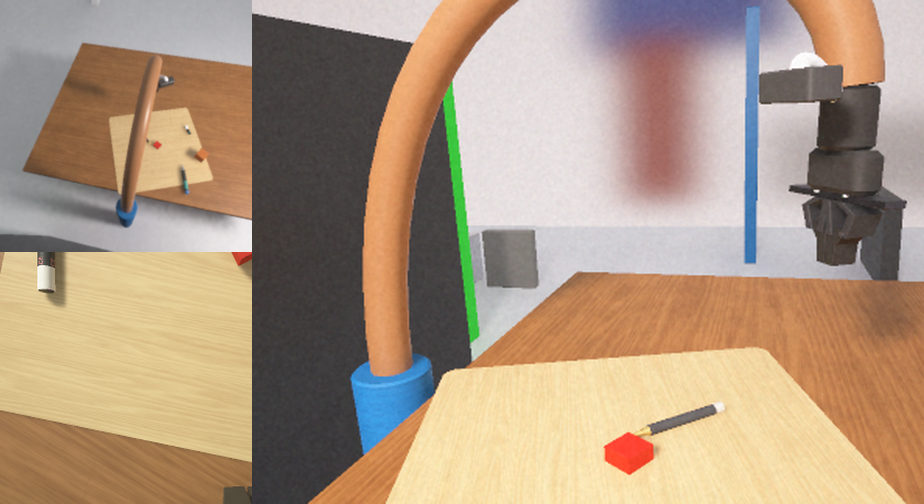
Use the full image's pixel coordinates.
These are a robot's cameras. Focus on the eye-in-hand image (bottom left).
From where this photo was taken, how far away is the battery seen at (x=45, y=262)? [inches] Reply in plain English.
The battery seen at (x=45, y=262) sits 11.8 inches from the camera.
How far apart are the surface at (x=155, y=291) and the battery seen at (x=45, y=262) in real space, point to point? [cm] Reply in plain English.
The straight-line distance between the surface at (x=155, y=291) and the battery seen at (x=45, y=262) is 9.8 centimeters.
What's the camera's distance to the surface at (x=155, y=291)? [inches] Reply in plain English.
The z-distance from the camera to the surface at (x=155, y=291) is 11.5 inches.
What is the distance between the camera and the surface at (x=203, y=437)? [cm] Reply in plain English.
The surface at (x=203, y=437) is at a depth of 28.4 centimeters.
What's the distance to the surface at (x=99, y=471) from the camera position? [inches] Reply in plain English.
The range from the camera to the surface at (x=99, y=471) is 12.1 inches.
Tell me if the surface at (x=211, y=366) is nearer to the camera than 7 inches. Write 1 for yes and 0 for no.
0
